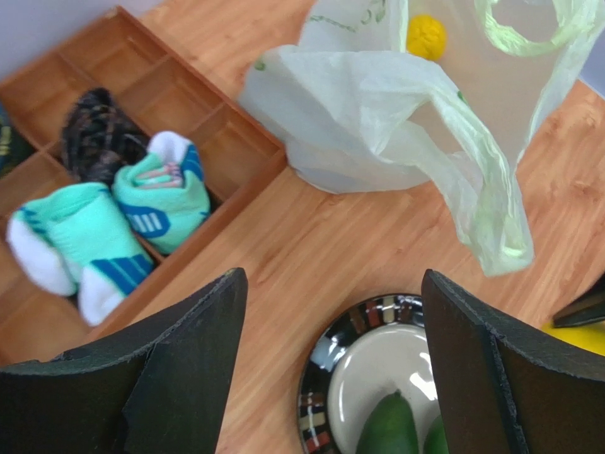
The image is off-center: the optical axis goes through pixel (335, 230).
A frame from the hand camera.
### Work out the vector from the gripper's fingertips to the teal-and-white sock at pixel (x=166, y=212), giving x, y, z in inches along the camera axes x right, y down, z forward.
(-6.4, -1.4, 9.6)

